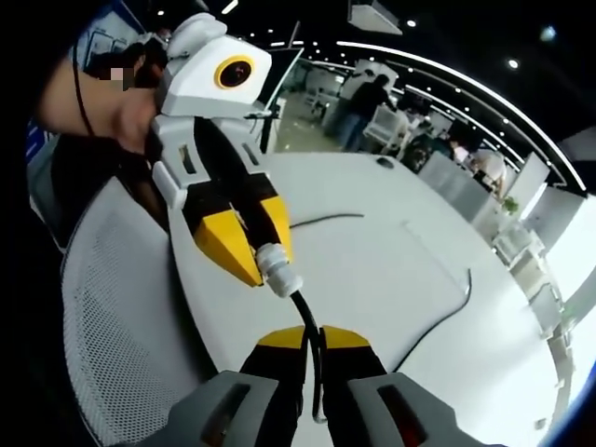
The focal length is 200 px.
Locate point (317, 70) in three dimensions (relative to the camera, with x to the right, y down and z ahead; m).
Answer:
(0.265, -4.254, 3.907)

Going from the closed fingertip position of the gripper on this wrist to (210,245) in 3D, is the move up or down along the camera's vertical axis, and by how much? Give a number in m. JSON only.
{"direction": "up", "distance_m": 0.054}

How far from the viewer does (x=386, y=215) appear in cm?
56.0

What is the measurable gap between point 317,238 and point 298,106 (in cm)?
471.6

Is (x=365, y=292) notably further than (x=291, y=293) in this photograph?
Yes

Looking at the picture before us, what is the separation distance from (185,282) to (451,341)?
0.533 metres

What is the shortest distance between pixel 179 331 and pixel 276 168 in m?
0.509

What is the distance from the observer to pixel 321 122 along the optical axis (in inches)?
151.83

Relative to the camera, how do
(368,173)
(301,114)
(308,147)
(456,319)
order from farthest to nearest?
1. (301,114)
2. (308,147)
3. (368,173)
4. (456,319)

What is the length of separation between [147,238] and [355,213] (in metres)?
0.481

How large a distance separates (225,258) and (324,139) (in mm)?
3651

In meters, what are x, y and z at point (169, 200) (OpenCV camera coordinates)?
(-0.083, -0.019, 0.098)

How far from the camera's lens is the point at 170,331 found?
0.657ft

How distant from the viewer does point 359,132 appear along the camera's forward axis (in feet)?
9.584

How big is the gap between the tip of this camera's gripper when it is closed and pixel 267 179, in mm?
107

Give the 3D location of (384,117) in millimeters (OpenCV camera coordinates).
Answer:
(1141, -1683, 2405)

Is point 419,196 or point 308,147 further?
point 308,147

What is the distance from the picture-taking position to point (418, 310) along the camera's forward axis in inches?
13.33

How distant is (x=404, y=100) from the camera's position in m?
2.561

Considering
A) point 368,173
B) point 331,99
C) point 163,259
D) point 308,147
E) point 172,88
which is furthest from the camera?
point 331,99

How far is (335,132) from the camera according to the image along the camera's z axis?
3279 mm

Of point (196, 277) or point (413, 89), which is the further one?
point (413, 89)

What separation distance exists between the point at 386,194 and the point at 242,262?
667 millimetres

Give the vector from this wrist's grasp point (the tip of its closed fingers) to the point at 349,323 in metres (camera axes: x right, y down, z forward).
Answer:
(0.065, 0.088, 0.165)

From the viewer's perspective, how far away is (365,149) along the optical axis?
292.0 centimetres

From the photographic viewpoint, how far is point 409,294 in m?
0.364

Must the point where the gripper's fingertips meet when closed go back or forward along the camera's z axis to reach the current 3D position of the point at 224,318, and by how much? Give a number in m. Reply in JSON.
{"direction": "forward", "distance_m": 0.118}
